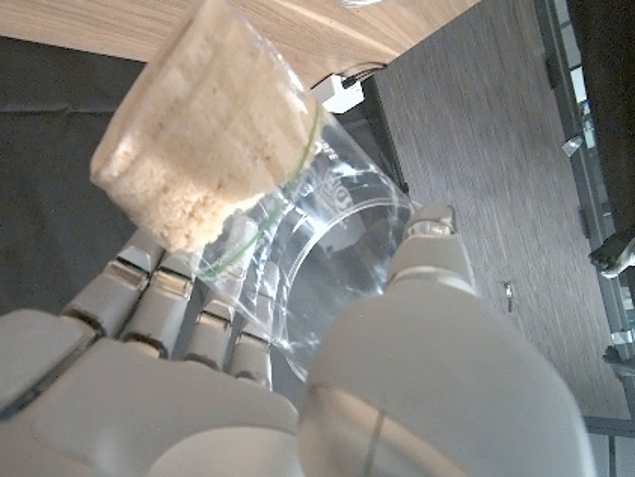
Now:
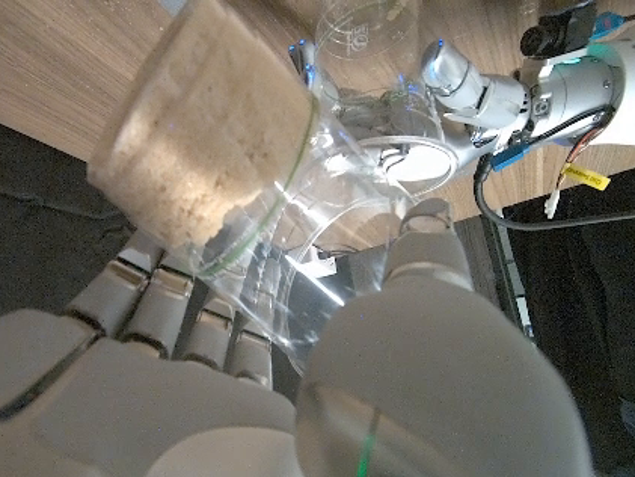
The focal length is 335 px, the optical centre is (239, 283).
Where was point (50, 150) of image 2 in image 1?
[58, 50]
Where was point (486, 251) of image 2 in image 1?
[534, 20]
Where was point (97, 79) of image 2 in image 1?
out of view
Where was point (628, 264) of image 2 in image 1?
out of view
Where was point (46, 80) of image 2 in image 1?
out of view
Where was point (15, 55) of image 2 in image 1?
out of view
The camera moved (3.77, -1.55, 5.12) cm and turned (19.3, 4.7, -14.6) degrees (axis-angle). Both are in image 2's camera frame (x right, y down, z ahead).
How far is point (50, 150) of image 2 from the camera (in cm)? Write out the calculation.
Same point in image 1: (58, 50)
Lens distortion: small, but non-square pixels can throw off triangulation
Depth ~ 46.2 cm
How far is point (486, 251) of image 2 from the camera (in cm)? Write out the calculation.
Same point in image 1: (534, 20)
Lens distortion: small, but non-square pixels can throw off triangulation
Depth ~ 176.5 cm
